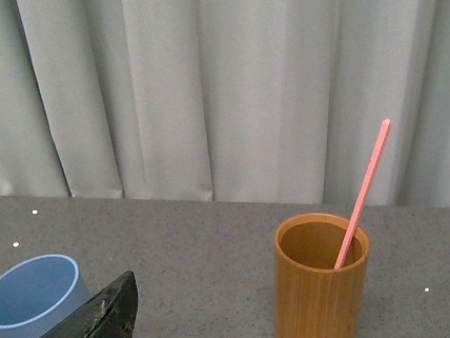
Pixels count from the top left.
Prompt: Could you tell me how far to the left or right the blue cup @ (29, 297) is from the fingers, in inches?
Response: My estimate is 8.8 in to the left.

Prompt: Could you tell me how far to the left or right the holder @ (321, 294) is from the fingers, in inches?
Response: My estimate is 1.4 in to the right.

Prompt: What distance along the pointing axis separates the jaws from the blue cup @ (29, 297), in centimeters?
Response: Looks like 20.1 cm.

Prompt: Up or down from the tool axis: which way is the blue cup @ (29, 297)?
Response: Go down.

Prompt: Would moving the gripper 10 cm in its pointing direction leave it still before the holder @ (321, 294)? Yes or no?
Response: yes

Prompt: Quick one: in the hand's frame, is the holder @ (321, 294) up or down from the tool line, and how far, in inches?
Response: You'd move 7.0 in down.

